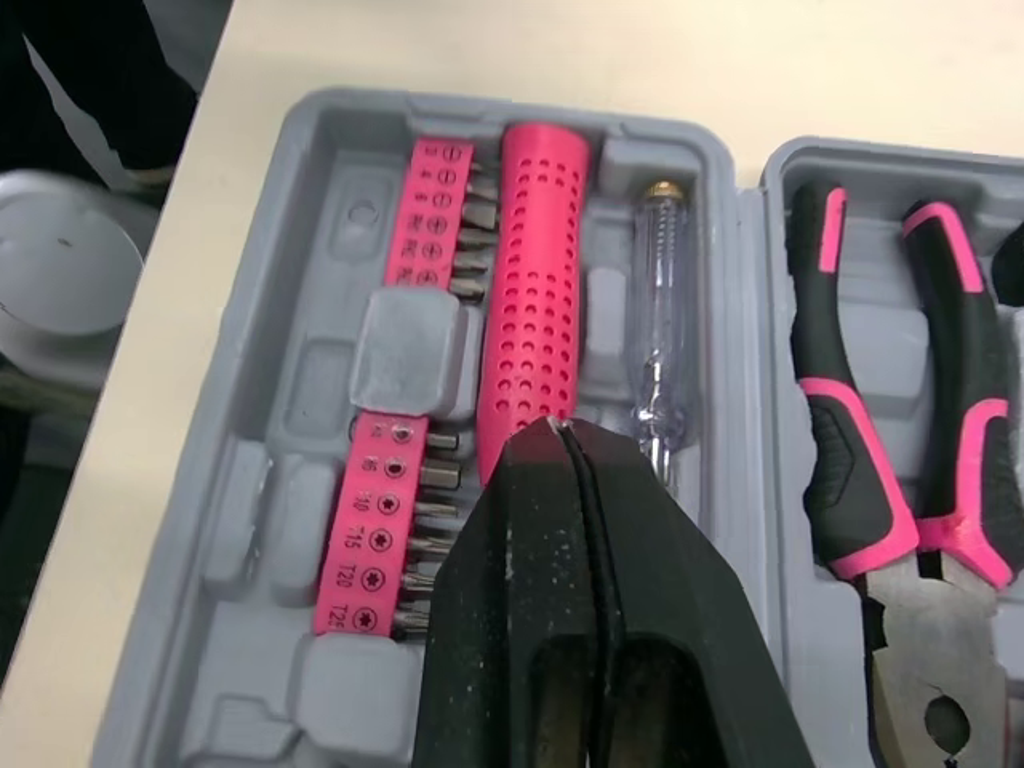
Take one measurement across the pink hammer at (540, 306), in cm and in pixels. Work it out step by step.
True size ≈ 2.1 cm
Edge pixels: (490, 301), (578, 310)
Size in pixels = √((578 − 490)² + (310 − 301)²) = 88 px
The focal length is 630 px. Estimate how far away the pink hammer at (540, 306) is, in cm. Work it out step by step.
Distance from the camera = focal length × true size / size in pixels = 630 × 2.1 / 88 = 15.0 cm
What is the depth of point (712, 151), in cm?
16.1
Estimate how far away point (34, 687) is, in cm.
13.3
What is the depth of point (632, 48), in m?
0.204
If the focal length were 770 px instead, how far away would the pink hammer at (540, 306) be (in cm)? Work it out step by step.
Distance from the camera = focal length × true size / size in pixels = 770 × 2.1 / 88 = 18.4 cm
